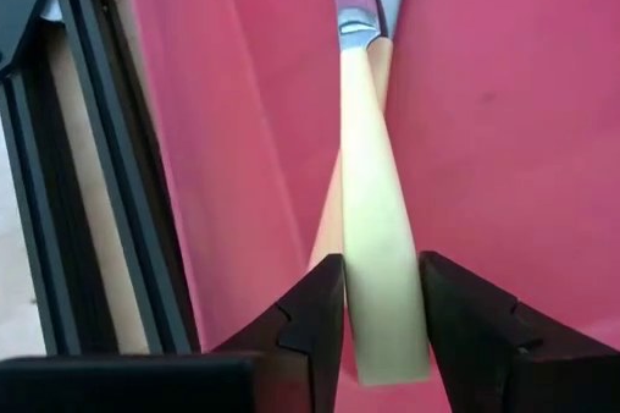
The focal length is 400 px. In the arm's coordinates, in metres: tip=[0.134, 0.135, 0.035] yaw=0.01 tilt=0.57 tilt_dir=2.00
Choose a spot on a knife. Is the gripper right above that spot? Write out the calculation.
Knife: pixel (380, 254)
Where the gripper would land: (378, 266)
Offset right in the image ≈ 0.002 m
Offset up in the image ≈ 0.003 m
Image right, in the arm's axes = (cos(yaw), sin(yaw)) = (cos(0.01), sin(0.01)) = (1.000, 0.010)
Image up, in the arm's axes = (-sin(yaw), cos(yaw)) = (-0.010, 1.000)
Move = offset right × image right + offset up × image up = 0.002 × (1.000, 0.010) + 0.003 × (-0.010, 1.000) = (0.002, 0.003) m
New position = tip + move = (0.134, 0.135) + (0.002, 0.003) = (0.136, 0.138) m
Distance to move = √(0.002² + 0.003²) = 0.004 m
Lined up (within 0.02 m)? 0.004 < 0.02, so yes
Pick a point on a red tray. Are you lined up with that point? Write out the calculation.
Red tray: pixel (559, 103)
Where the gripper would land: (378, 266)
Offset right in the image ≈ 0.063 m
Offset up in the image ≈ 0.060 m
Image right, in the arm's axes = (cos(yaw), sin(yaw)) = (cos(0.01), sin(0.01)) = (1.000, 0.010)
Image up, in the arm's axes = (-sin(yaw), cos(yaw)) = (-0.010, 1.000)
Move = offset right × image right + offset up × image up = 0.063 × (1.000, 0.010) + 0.060 × (-0.010, 1.000) = (0.062, 0.061) m
New position = tip + move = (0.134, 0.135) + (0.062, 0.061) = (0.196, 0.196) m
Distance to move = √(0.062² + 0.061²) = 0.087 m
Lined up (within 0.02 m)? 0.087 ≥ 0.02, so no
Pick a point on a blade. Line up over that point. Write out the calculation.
Blade: pixel (364, 21)
Where the gripper would land: (378, 266)
Offset right in the image ≈ -0.006 m
Offset up in the image ≈ 0.088 m
Image right, in the arm's axes = (cos(yaw), sin(yaw)) = (cos(0.01), sin(0.01)) = (1.000, 0.010)
Image up, in the arm's axes = (-sin(yaw), cos(yaw)) = (-0.010, 1.000)
Move = offset right × image right + offset up × image up = -0.006 × (1.000, 0.010) + 0.088 × (-0.010, 1.000) = (-0.007, 0.088) m
New position = tip + move = (0.134, 0.135) + (-0.007, 0.088) = (0.127, 0.223) m
Distance to move = √((-0.007)² + 0.088²) = 0.088 m
Already lined up (within 0.02 m)? 0.088 ≥ 0.02, so no
